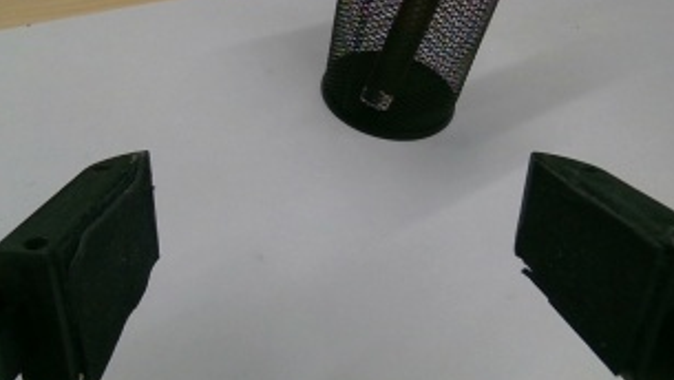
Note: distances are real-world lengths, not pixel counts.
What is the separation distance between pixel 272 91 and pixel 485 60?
0.523 feet

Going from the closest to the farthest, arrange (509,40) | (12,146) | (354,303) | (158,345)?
(158,345), (354,303), (12,146), (509,40)

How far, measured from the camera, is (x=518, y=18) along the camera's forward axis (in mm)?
401

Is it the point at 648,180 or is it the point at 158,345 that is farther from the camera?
the point at 648,180

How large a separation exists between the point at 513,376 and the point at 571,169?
0.424 ft

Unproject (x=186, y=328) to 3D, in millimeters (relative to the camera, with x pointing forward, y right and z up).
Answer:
(185, -59, -54)

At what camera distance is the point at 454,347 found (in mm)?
198

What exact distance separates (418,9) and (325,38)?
129mm

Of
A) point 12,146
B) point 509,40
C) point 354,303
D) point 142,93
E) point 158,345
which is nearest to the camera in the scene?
point 158,345

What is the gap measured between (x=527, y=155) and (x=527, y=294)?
0.319ft

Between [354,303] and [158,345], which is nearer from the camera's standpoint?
[158,345]

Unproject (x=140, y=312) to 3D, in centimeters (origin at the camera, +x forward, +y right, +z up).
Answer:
(18.5, -7.8, -4.8)

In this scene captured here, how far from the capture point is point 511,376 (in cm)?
19.4

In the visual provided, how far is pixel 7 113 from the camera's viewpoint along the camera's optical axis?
0.244m

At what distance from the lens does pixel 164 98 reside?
0.272 meters

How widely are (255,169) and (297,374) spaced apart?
10.7 cm

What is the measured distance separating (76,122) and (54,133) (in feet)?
0.042

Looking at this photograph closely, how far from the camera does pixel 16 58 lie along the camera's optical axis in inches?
10.82

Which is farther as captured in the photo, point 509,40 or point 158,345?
point 509,40

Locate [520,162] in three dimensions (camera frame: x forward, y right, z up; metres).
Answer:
(0.281, 0.105, 0.016)

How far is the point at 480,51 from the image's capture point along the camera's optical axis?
0.357 meters

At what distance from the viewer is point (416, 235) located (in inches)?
9.18

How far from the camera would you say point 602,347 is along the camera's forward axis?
83mm
